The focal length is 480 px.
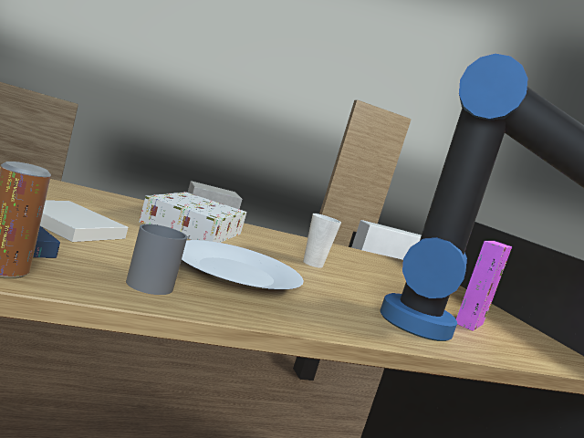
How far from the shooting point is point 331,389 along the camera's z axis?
2.329m

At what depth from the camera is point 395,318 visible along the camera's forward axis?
0.837m

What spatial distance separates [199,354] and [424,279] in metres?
1.692

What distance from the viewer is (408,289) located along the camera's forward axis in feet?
2.825

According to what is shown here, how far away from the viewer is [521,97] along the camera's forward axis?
75.8 centimetres

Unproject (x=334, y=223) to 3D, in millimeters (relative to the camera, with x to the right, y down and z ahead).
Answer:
(95, 9, 1080)

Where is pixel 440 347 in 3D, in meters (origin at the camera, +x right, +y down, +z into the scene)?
(0.246, 0.213, 0.799)

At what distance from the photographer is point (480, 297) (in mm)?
951

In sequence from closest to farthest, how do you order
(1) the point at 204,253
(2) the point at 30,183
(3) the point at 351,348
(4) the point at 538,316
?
(2) the point at 30,183
(3) the point at 351,348
(1) the point at 204,253
(4) the point at 538,316

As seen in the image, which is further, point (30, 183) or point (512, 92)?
point (512, 92)

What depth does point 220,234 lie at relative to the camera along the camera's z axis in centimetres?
104.4

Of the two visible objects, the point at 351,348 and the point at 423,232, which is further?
the point at 423,232

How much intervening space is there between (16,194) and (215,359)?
1.858m

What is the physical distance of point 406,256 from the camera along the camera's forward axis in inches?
32.71

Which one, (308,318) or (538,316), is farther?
(538,316)

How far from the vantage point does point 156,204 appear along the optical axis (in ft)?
3.343

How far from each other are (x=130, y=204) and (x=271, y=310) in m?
0.597

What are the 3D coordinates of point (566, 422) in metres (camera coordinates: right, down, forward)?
(0.583, 0.433, 1.023)

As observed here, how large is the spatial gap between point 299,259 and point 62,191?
1.866 feet

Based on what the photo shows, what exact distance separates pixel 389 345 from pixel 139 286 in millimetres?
379

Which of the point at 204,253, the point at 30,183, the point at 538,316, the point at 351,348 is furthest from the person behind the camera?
the point at 538,316

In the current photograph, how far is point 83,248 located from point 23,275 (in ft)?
0.579

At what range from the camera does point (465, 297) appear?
38.04 inches
